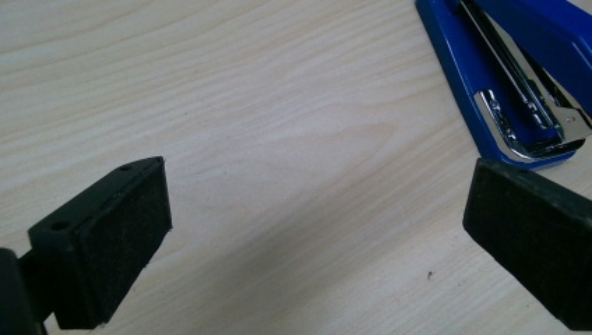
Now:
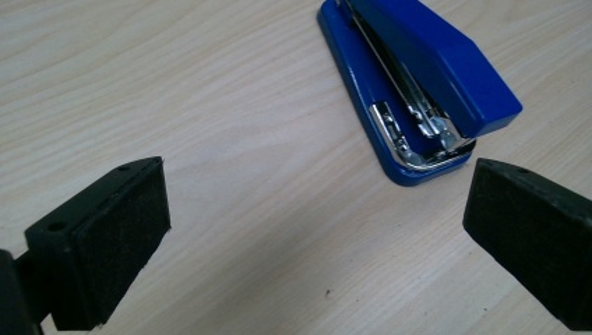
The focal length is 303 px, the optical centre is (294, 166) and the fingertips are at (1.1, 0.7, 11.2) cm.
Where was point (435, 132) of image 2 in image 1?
[550, 124]
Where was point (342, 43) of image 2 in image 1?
[445, 29]
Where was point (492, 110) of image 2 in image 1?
out of view
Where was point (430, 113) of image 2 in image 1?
[546, 104]
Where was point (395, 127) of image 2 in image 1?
[502, 116]
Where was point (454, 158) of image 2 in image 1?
[561, 152]
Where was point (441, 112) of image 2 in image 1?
[565, 102]
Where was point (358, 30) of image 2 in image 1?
[465, 15]
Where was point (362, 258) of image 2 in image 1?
[463, 244]
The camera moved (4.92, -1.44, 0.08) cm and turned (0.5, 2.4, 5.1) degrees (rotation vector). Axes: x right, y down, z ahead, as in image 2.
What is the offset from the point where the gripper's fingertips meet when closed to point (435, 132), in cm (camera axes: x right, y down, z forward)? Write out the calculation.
Match in image 1: (550, 124)
Lens distortion: small
Corrected for the turn = (550, 124) rotated by (-0.5, -2.4, -5.1) degrees = (524, 107)
Shift in x = 524 - 435 = 89 px
Pixels from centre = 524 - 294 = 230 px
Depth = (focal length · move right - pixels from centre · move ahead) / shift = (303 · 4.92 - 230 · 0.08) / 89 = (1490.76 - 18.4) / 89 = 1472.36 / 89 = 16.5 cm
Right of the camera = (x - centre x) · depth / focal length = (435 - 294) · 16.5 / 303 = 7.7 cm
Down from the camera = (y - centre y) · depth / focal length = (132 - 166) · 16.5 / 303 = -1.9 cm
From the fingertips = (right, down, depth) - fingertips = (7.7, -1.9, 16.5) - (1.1, 0.7, 11.2) = (6.6, -2.6, 5.3) cm
Is that point where the fingertips would close? no
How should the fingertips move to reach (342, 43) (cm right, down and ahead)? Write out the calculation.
Match in image 1: (445, 29)
Lens distortion: small
Corrected for the turn = (445, 29) rotated by (-0.5, -2.4, -5.1) degrees = (417, 23)
Shift in x = 417 - 342 = 75 px
Pixels from centre = 417 - 294 = 123 px
Depth = (focal length · move right - pixels from centre · move ahead) / shift = (303 · 4.92 - 123 · 0.08) / 75 = (1490.76 - 9.84) / 75 = 1480.92 / 75 = 19.7 cm
Right of the camera = (x - centre x) · depth / focal length = (342 - 294) · 19.7 / 303 = 3.1 cm
Down from the camera = (y - centre y) · depth / focal length = (43 - 166) · 19.7 / 303 = -8.0 cm
From the fingertips = (right, down, depth) - fingertips = (3.1, -8.0, 19.7) - (1.1, 0.7, 11.2) = (2.0, -8.7, 8.5) cm
Is that point where the fingertips would close? no
